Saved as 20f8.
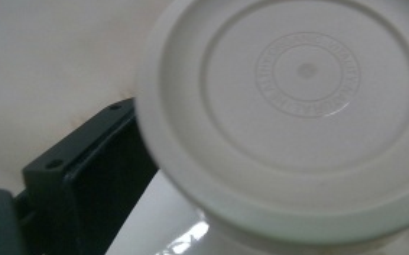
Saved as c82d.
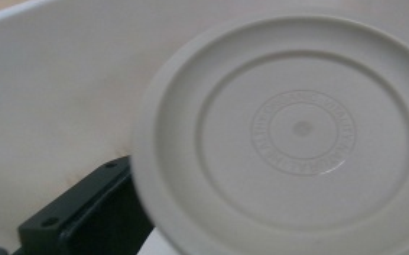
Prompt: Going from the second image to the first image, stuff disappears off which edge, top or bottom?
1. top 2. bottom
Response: 1

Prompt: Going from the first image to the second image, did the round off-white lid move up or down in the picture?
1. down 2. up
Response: 1

